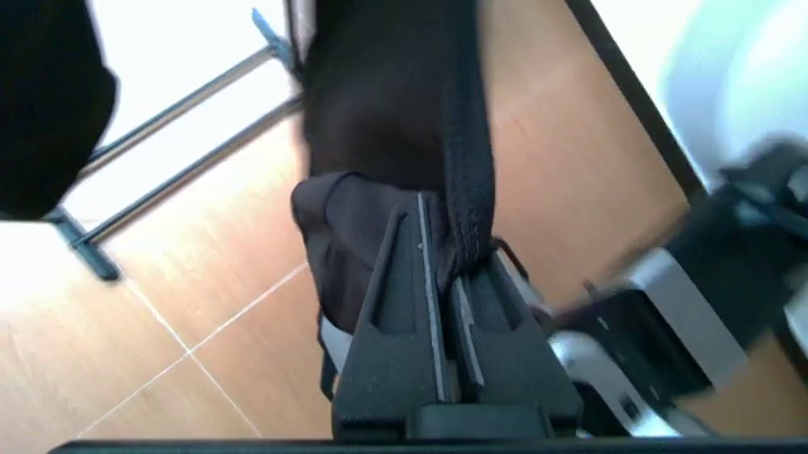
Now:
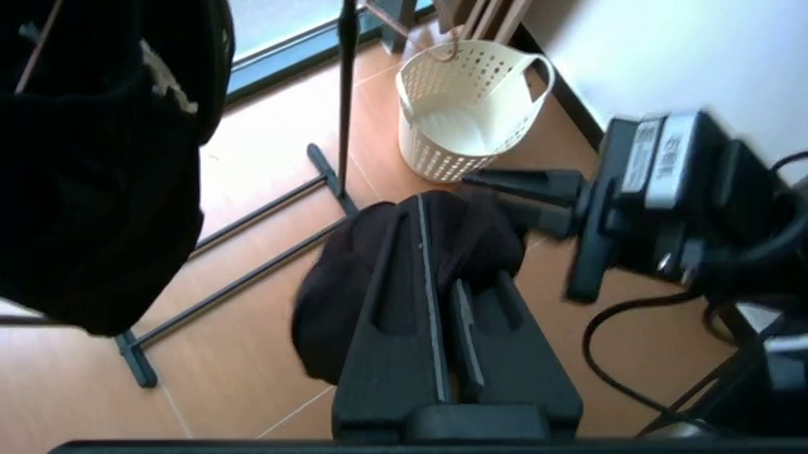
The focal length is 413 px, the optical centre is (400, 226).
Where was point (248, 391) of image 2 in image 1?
[216, 276]
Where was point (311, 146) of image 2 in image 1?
[252, 7]
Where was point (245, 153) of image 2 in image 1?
[174, 16]
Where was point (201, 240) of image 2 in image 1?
[139, 122]
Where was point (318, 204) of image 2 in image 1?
[268, 77]
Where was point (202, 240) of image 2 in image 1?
[140, 122]
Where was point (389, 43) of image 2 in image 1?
out of view
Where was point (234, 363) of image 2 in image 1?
[197, 250]
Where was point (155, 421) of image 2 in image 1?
[125, 310]
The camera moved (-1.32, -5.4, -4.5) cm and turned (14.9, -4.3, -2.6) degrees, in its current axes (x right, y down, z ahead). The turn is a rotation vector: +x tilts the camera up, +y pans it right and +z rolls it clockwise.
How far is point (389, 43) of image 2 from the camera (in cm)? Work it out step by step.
Match in image 1: out of view, so can't triangulate
Depth ≈ 151.4 cm
